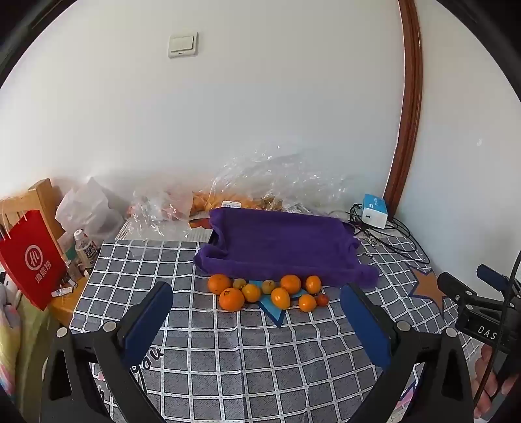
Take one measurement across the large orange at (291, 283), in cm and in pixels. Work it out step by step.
Real span ≈ 3.9 cm
Edge pixels: (283, 276), (299, 290)
Span in the image = √((299 − 283)² + (290 − 276)²) = 21 px
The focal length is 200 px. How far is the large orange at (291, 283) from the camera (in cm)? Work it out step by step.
Depth = focal length × real span / span in the image = 200 × 3.9 / 21 = 37.1 cm
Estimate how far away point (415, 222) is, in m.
0.583
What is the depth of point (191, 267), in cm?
38.8
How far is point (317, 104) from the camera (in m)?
0.524
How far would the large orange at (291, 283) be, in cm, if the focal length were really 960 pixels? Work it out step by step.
Depth = focal length × real span / span in the image = 960 × 3.9 / 21 = 178.3 cm
